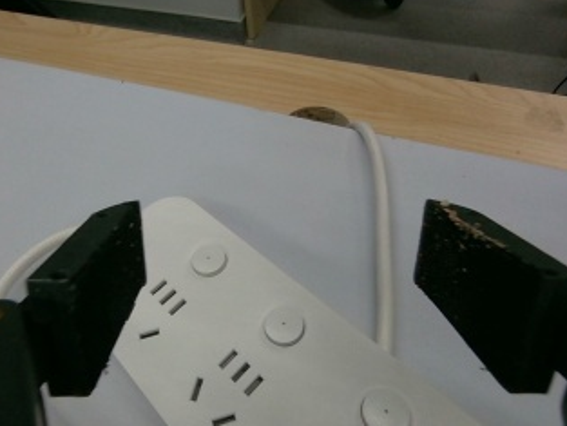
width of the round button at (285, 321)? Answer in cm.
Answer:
1.4 centimeters
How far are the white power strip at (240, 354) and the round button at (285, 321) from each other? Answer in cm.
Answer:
2.0 centimeters
